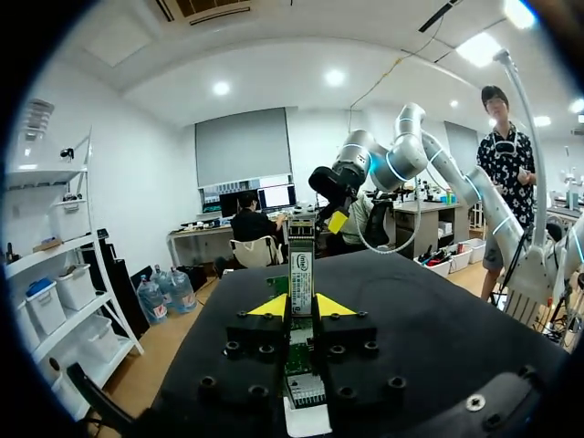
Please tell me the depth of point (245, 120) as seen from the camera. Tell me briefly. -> The depth of point (245, 120) is 2.9 metres.
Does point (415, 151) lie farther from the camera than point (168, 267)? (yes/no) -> No
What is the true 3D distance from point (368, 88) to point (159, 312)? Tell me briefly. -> Straight-line distance, point (368, 88) to point (159, 312): 3.9 metres.
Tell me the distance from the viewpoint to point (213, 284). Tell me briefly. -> The photo places point (213, 284) at a depth of 2.3 metres.
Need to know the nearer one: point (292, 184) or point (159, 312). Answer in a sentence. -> Of point (292, 184) and point (159, 312), the lower depth value goes to point (159, 312).
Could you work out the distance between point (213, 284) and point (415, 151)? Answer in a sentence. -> In the real scene, point (213, 284) and point (415, 151) are separated by 2.6 metres, point to point.
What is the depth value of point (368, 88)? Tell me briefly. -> The camera sees point (368, 88) at a depth of 2.3 metres.
